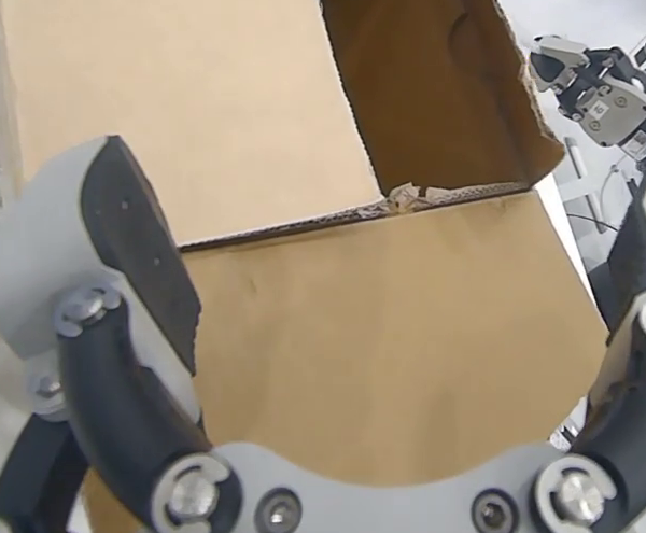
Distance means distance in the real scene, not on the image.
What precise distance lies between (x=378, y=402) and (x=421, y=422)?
0.02 m

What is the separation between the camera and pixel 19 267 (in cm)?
8.7

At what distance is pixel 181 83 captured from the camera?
0.17 m

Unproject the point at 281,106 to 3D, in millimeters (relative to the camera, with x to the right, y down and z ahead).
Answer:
(-17, -63, 198)

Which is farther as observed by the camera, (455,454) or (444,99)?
(444,99)

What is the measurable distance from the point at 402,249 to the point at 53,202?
0.16m

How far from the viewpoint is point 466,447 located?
0.22 m

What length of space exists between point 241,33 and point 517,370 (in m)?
0.20

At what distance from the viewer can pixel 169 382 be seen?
9.2 centimetres

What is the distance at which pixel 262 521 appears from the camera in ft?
0.22

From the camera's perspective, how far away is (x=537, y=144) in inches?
13.28

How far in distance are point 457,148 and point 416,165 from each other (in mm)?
43

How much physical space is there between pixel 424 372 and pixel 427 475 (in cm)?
3.7

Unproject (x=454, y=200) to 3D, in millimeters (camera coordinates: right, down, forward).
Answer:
(72, -35, 277)

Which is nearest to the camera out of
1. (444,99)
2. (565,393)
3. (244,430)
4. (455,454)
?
(244,430)

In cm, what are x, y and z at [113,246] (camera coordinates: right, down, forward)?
(-3.5, -0.4, 9.2)

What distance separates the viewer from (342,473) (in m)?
0.18

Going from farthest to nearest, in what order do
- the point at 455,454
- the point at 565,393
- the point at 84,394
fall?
the point at 565,393
the point at 455,454
the point at 84,394

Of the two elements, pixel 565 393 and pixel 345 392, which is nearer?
pixel 345 392

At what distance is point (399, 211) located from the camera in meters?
0.25

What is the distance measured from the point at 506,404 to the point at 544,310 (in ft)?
0.25

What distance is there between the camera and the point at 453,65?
0.38 meters
